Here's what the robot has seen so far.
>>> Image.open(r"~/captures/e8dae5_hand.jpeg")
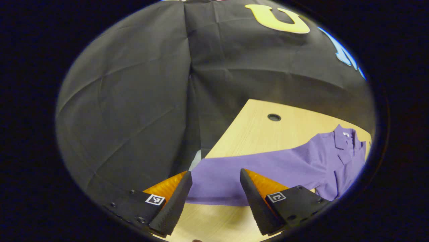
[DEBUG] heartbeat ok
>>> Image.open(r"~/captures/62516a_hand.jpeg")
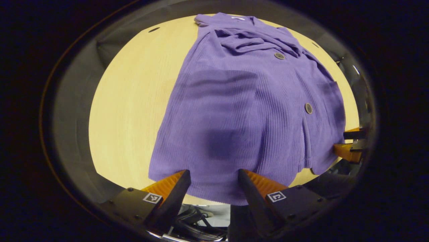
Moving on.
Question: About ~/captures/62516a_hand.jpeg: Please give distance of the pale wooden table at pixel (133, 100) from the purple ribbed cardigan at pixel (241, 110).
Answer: 19.9 cm

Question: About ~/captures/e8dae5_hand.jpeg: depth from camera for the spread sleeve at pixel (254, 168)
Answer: 20.9 cm

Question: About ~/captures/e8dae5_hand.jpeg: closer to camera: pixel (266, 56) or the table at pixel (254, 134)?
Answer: the table at pixel (254, 134)

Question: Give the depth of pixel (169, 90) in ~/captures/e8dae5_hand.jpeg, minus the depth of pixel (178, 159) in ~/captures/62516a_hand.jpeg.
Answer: 51.9 cm

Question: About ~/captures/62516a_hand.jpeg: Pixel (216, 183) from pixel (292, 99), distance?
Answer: 19.6 cm

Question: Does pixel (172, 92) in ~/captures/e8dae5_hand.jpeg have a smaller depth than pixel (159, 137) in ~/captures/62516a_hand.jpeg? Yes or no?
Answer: no

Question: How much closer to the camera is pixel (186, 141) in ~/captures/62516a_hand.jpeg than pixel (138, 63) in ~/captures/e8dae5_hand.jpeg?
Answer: 27.3 cm

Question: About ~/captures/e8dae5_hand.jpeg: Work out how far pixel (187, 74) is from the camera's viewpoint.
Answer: 74.0 cm

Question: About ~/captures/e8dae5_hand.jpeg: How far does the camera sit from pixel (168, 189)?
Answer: 9.0 cm

